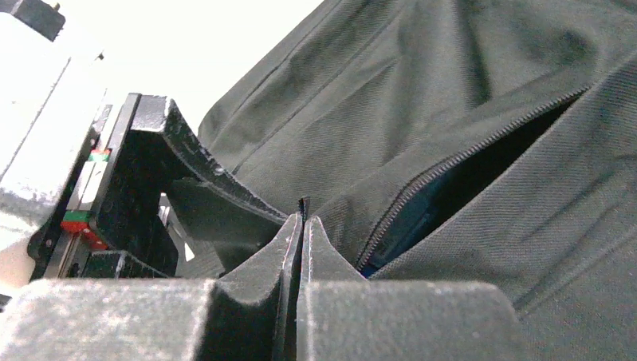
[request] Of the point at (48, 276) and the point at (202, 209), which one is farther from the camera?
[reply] point at (202, 209)
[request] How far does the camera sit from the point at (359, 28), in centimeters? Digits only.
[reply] 25.6
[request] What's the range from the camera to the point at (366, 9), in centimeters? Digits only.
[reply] 25.6
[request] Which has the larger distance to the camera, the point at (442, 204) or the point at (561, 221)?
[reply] point at (442, 204)
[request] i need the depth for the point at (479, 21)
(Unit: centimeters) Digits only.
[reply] 22.9
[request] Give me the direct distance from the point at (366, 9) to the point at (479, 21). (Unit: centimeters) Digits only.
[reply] 8.0
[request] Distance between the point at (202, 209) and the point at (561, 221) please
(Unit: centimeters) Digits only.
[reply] 18.4
